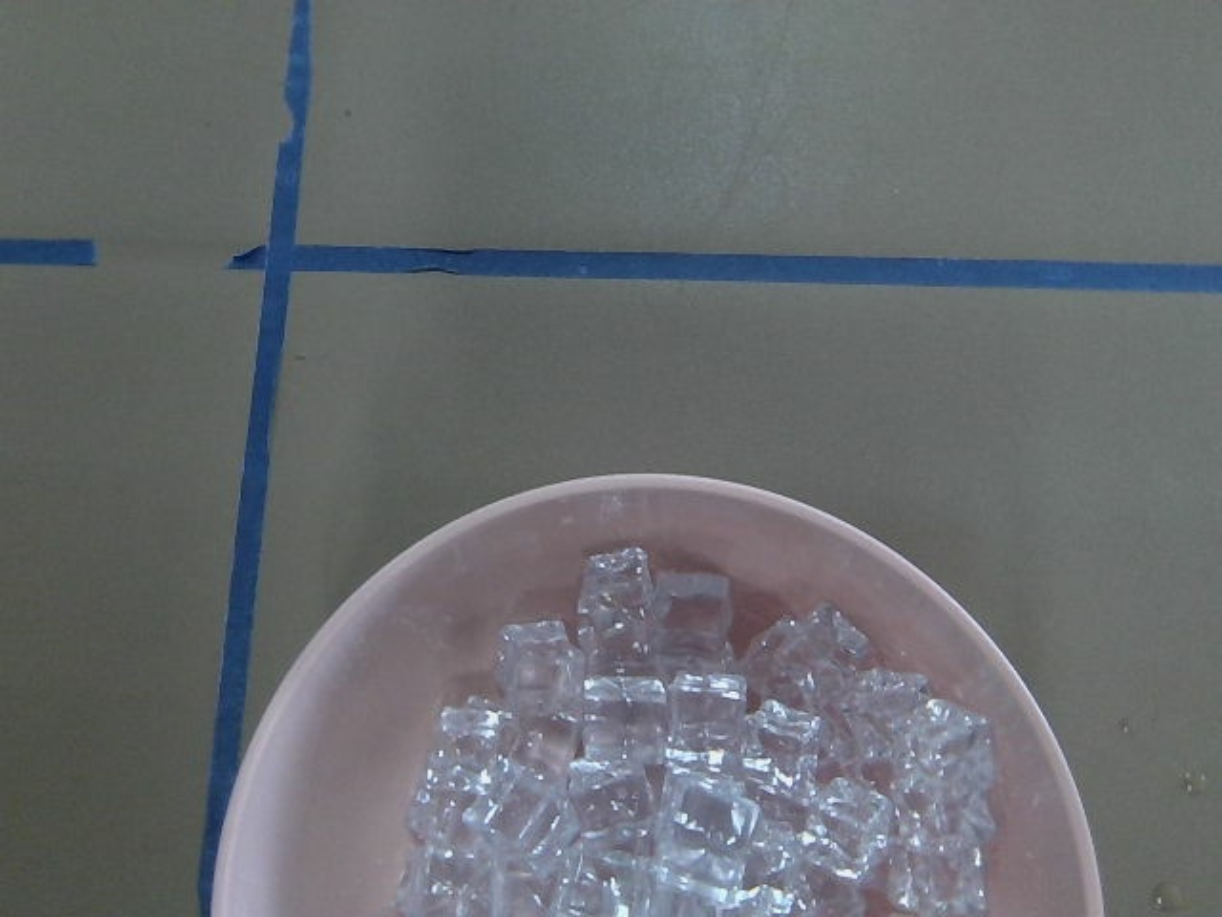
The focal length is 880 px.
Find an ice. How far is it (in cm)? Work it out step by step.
Position in the image: (625, 725)
Edge pixels: (585, 717), (669, 721)
Size in pixels = √((669 - 585)² + (721 - 717)²) = 84 px
Real size ≈ 2.4 cm
Depth = focal length × real size / size in pixels = 880 × 2.4 / 84 = 25.1 cm
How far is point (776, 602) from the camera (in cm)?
26.1
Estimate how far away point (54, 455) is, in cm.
32.7
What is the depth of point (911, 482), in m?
0.312
